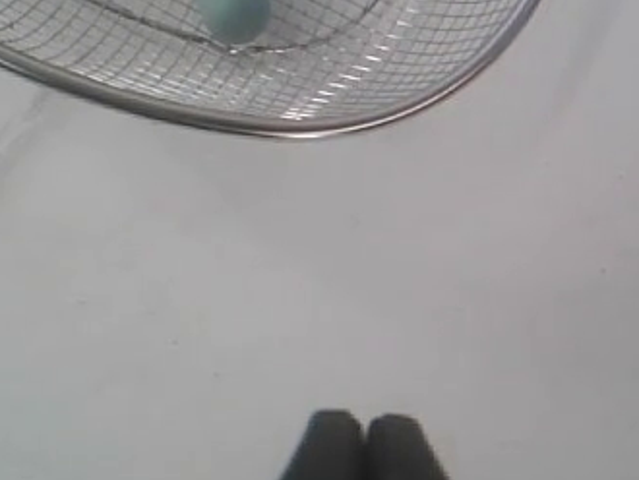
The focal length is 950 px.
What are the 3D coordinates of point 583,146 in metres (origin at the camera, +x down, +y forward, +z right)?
(-0.038, 0.378, 0.106)

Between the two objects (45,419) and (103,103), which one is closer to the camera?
(103,103)

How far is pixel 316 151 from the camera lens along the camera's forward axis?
14.32 inches

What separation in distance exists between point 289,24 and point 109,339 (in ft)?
0.44

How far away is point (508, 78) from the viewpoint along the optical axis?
377mm

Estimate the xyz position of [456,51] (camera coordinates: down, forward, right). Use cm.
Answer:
(-6.4, 32.0, 4.6)

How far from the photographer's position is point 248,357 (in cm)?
35.2

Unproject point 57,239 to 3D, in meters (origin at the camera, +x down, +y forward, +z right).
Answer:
(0.000, 0.348, -0.094)

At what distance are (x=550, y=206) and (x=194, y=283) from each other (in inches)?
5.58

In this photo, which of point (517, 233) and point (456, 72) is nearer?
point (456, 72)

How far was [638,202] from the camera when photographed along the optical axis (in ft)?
1.24

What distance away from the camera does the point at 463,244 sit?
0.37 meters

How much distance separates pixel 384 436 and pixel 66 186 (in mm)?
262

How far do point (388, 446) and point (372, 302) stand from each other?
0.25 m

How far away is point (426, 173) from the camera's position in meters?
0.37

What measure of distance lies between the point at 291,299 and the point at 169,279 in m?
0.04

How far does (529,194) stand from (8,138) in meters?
0.20

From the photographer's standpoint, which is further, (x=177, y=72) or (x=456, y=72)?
(x=177, y=72)

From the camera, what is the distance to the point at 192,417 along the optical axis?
13.68 inches

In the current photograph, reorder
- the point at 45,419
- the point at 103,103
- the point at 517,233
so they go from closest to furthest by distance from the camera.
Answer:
the point at 103,103
the point at 45,419
the point at 517,233

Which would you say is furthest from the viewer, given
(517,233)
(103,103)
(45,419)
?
(517,233)

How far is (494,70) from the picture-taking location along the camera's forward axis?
1.234 ft

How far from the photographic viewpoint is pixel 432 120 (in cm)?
37.1
